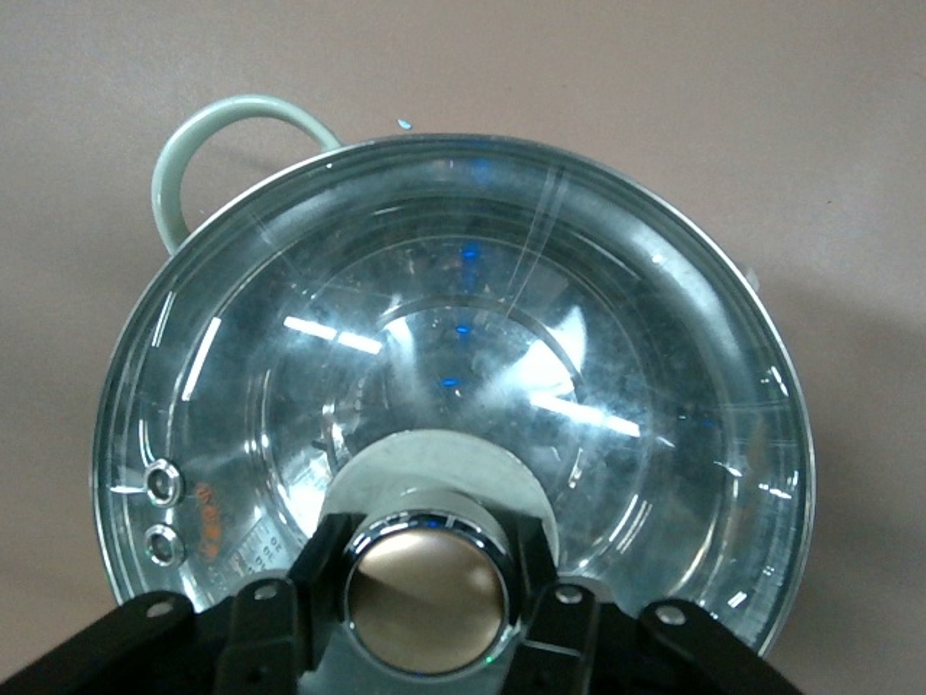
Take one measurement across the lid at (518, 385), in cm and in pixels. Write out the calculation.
Real size: about 21.2 cm
Edges: (114, 356), (803, 406)
Apparent size = sqrt((803 - 114)^2 + (406 - 356)^2) = 691 px
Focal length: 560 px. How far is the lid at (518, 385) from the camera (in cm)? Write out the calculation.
Distance = focal length * real size / apparent size = 560 * 21.2 / 691 = 17.2 cm
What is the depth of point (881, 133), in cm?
29.5
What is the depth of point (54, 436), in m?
0.329
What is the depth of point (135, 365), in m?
0.177
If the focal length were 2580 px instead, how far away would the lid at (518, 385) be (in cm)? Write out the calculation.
Distance = focal length * real size / apparent size = 2580 * 21.2 / 691 = 79.2 cm
